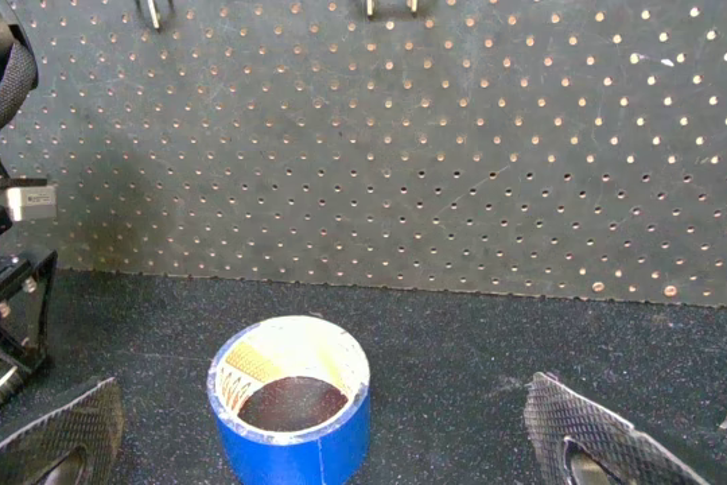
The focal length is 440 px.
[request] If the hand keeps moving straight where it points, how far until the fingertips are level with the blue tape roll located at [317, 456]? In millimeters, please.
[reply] 68 millimeters
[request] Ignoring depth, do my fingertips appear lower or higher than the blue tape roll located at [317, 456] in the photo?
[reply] higher
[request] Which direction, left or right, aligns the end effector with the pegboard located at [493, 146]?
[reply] right
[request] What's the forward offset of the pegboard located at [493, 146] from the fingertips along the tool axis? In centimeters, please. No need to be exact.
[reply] 24 centimeters
